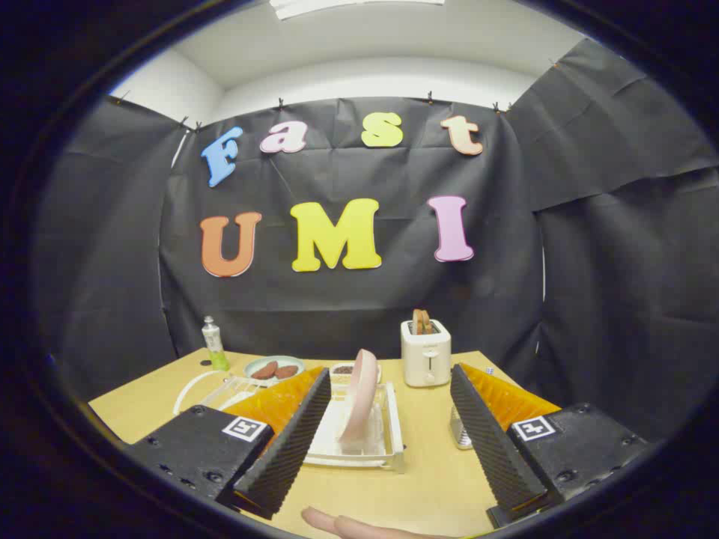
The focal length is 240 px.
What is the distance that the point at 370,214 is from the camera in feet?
2.984

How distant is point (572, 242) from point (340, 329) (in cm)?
97.7

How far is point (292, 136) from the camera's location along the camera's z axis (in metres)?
0.905

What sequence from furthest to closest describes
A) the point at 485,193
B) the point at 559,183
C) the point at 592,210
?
the point at 485,193
the point at 559,183
the point at 592,210

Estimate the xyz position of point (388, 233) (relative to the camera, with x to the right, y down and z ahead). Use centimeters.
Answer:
(10.8, -15.6, 90.7)

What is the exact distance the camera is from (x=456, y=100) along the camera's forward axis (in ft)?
3.011

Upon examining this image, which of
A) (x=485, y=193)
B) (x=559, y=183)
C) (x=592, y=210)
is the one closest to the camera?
(x=592, y=210)

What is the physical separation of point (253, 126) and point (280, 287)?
3.060 feet

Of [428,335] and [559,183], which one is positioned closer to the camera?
[428,335]

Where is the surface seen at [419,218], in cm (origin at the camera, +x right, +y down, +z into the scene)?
(23.1, -22.8, 90.3)

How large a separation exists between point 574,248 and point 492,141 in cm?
70.6

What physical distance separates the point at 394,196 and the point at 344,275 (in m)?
0.407

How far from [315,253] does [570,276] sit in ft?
3.257

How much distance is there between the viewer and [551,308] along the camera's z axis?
0.747m

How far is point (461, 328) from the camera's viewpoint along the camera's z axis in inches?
34.54

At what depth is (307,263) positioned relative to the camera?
2.980ft

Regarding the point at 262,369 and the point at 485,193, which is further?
the point at 485,193

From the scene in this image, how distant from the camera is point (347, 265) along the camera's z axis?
2.968 ft

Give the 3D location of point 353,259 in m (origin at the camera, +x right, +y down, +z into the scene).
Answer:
(-0.024, -0.043, 0.906)

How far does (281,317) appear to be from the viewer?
900 millimetres

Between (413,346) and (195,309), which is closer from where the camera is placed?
(413,346)

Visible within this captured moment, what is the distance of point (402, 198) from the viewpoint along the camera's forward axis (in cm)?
91.1

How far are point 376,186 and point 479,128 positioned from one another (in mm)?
685
